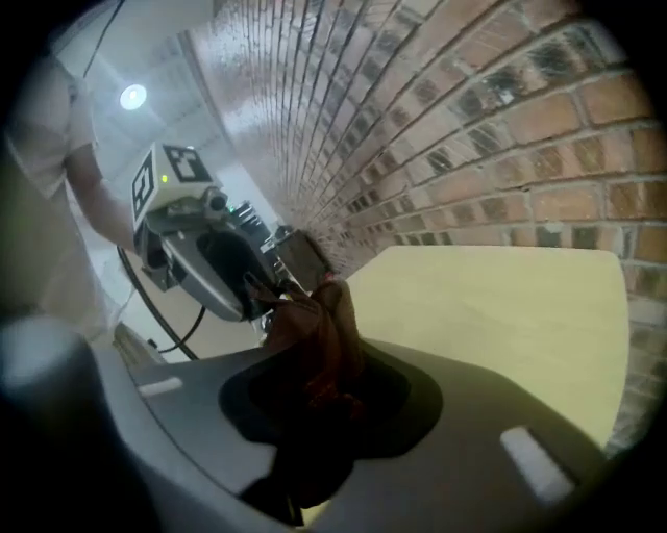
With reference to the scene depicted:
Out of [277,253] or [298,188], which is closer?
[298,188]

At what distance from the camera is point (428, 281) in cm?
28.9

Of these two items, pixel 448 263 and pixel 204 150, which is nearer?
pixel 448 263

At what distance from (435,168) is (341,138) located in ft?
1.04

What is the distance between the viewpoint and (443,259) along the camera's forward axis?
0.32m

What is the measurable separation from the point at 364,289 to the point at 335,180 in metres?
0.48

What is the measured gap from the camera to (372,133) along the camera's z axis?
1.077ft

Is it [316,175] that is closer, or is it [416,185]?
[416,185]

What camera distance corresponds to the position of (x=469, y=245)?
0.29 meters

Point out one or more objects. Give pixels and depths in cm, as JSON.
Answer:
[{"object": "brown cloth", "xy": [325, 332], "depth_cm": 8.5}]

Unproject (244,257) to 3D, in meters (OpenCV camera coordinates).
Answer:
(-0.108, -0.002, 0.174)

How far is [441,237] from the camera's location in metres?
0.36

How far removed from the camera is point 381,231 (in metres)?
0.59

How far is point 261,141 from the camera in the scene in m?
1.14

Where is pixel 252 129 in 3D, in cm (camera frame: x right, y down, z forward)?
(-76.4, -121.9, 112.1)

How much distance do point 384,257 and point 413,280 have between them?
0.21m

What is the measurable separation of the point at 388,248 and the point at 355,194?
9.57 inches

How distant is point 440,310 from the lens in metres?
0.21
